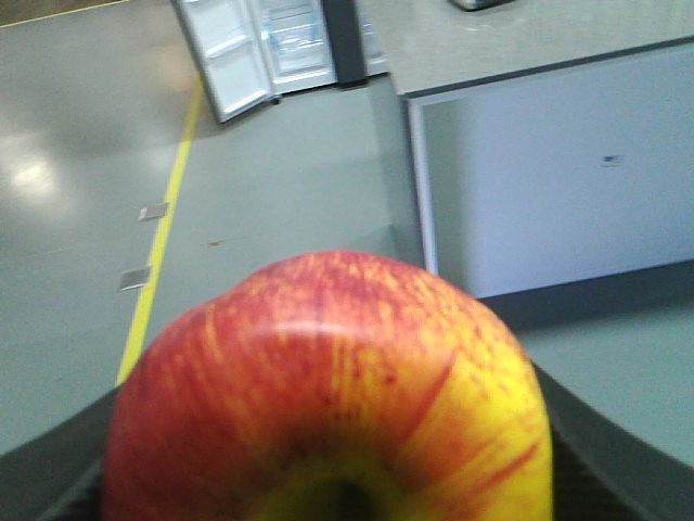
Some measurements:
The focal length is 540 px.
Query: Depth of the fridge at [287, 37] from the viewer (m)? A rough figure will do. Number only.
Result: 3.06
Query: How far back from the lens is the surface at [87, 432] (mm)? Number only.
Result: 87
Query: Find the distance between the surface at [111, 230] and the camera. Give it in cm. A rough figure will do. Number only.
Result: 246
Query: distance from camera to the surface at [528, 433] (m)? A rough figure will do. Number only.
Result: 0.08
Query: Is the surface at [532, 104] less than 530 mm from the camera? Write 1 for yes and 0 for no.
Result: 0
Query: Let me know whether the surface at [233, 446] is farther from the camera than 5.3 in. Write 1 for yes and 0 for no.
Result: 0
